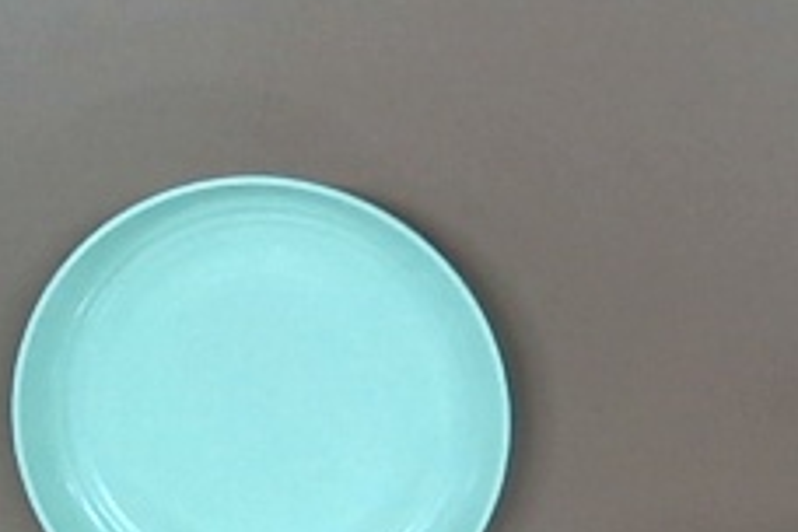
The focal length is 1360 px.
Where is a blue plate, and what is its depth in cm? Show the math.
Position in the image: (260, 379)
Edges: (15, 418), (509, 418)
Span in the image = 509 - 15 = 494 px
Actual span ≈ 19.8 cm
Depth = focal length × actual span / span in the image = 1360 × 19.8 / 494 = 54.5 cm
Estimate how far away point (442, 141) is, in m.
0.544
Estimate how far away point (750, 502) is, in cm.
57.2
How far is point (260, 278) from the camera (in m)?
0.550
